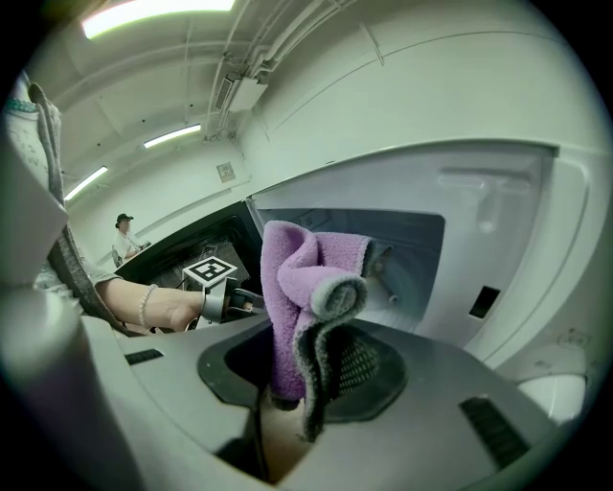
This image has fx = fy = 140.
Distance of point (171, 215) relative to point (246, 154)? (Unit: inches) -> My estimate is 105.4in.
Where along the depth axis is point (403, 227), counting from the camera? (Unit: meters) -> It's 0.320m away.
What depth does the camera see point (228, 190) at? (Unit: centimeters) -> I'd estimate 381.0cm.
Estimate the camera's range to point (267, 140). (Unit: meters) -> The camera is 2.703m from point (267, 140).
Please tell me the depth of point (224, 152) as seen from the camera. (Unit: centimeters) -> Somewhere near 346.5cm.
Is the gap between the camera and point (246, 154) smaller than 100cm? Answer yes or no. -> no
